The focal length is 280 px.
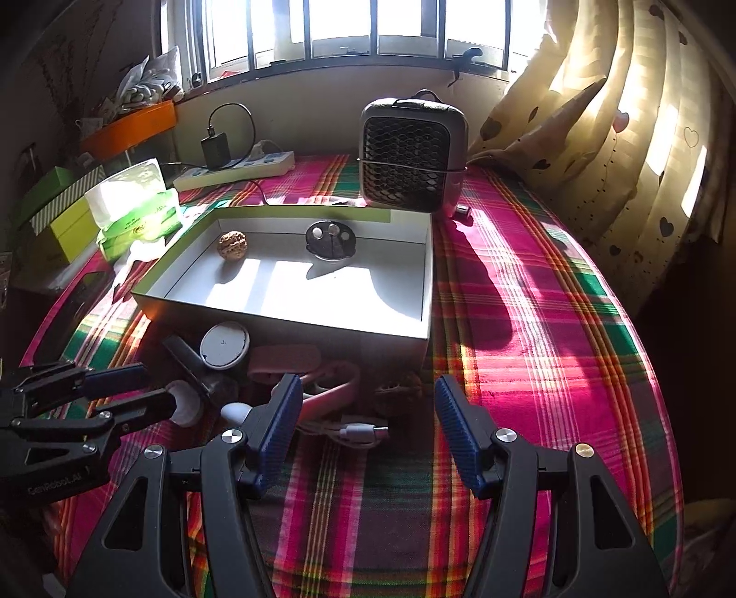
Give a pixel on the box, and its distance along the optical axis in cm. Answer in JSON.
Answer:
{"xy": [295, 322], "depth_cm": 15.6}

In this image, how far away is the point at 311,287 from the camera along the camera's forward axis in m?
0.228

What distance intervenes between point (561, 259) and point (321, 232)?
10.24 inches

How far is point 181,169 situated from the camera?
22.66 inches

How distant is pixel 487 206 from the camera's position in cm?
34.6

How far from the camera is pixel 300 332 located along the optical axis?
0.160 metres

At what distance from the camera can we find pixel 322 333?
0.157m

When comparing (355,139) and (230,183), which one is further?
(355,139)

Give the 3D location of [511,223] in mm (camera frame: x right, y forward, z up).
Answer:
(184, 312, 107)

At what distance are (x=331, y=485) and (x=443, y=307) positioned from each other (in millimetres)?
147

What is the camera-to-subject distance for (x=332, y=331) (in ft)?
0.510

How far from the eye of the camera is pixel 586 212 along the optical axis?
0.477m

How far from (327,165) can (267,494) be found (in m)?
0.493

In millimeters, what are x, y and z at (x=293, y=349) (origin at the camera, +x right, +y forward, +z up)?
(-42, 160, -24)

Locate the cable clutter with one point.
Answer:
(343, 430)

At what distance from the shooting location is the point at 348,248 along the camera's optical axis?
0.815 ft

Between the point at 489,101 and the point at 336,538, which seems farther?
the point at 489,101

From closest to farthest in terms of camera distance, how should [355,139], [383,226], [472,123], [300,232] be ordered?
1. [383,226]
2. [300,232]
3. [472,123]
4. [355,139]

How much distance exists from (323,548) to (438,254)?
0.248 metres
